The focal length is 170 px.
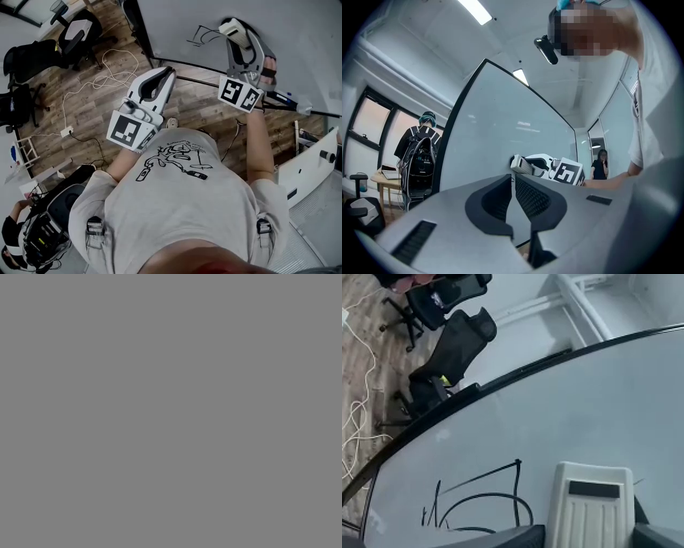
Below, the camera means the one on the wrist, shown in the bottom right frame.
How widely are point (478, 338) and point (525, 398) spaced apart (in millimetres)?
1385

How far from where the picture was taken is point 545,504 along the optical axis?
0.124m

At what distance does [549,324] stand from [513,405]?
8.368ft

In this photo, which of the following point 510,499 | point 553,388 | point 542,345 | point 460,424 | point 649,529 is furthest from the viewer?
point 542,345

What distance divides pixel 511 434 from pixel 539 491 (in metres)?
0.084

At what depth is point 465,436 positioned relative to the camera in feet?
0.828

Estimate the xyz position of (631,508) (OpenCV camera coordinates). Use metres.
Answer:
(0.061, 0.053, 0.065)

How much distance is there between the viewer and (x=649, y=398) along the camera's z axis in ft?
0.446

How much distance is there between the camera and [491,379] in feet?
8.460

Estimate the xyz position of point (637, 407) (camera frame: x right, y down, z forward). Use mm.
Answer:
(121, -8, 136)

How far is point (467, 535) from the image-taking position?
0.143 metres

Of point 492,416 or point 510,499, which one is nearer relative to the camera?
point 510,499

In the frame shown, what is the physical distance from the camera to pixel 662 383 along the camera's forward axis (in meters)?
0.140

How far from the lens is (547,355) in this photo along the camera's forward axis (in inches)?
96.10

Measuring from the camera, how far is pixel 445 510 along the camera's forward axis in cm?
17.8

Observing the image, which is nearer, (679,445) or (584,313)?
(679,445)

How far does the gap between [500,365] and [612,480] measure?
2586 mm

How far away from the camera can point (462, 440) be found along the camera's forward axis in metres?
0.249

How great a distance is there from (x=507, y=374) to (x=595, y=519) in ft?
8.235

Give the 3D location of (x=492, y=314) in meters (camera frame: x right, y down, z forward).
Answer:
(-0.384, -1.468, 2.656)

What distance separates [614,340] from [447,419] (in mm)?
322

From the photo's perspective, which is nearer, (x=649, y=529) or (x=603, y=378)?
(x=649, y=529)

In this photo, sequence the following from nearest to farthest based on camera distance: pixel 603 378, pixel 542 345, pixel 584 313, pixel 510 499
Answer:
pixel 510 499
pixel 603 378
pixel 584 313
pixel 542 345
